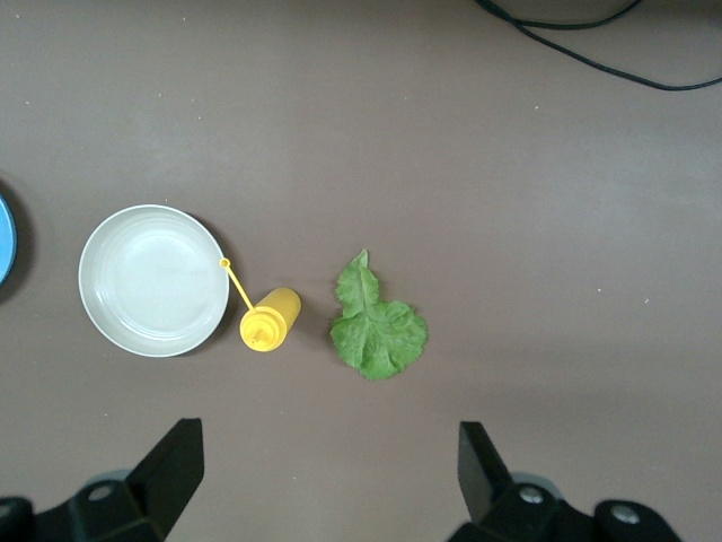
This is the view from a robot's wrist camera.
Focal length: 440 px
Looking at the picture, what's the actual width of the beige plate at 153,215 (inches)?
Probably around 8 inches.
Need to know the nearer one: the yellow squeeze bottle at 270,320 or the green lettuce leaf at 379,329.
I'd say the yellow squeeze bottle.
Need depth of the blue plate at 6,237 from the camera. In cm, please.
I'd say 56 centimetres.
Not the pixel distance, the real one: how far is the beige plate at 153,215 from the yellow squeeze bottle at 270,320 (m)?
I'd say 0.25 metres.
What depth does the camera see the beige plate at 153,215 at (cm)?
Approximately 56 centimetres.
